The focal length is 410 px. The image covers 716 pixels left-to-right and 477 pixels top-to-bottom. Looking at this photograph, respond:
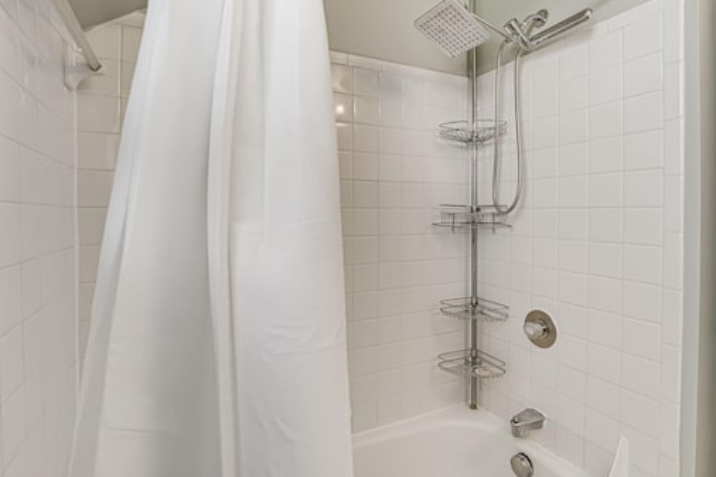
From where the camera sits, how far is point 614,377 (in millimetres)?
1207

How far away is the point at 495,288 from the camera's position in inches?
64.2

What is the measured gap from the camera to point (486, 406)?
5.51 feet

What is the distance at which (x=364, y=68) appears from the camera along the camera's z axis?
1540mm

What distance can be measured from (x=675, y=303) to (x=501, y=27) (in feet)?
3.80

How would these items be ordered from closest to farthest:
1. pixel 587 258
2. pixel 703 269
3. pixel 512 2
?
pixel 703 269, pixel 587 258, pixel 512 2

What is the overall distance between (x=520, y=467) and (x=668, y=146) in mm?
1141

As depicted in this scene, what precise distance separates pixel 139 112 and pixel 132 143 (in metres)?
0.05

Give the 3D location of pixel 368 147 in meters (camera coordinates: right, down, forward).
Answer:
(0.04, -0.33, 1.53)

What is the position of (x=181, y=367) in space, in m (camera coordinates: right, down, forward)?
(-0.29, 0.21, 0.67)

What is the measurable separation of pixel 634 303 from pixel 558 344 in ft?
0.99

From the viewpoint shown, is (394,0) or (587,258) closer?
(587,258)

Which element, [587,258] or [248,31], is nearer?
[248,31]

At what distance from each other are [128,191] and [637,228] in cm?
126

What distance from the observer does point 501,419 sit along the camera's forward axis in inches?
63.0

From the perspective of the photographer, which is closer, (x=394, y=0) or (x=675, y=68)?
(x=675, y=68)

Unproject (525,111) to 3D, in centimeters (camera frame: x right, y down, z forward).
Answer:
(61, -46, 150)

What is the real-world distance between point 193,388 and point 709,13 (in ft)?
4.94

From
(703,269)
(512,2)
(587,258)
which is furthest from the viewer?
(512,2)

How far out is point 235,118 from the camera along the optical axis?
665 millimetres

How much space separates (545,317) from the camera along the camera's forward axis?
142 cm

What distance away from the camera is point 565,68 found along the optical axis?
1365 mm

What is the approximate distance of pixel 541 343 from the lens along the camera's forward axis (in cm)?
144
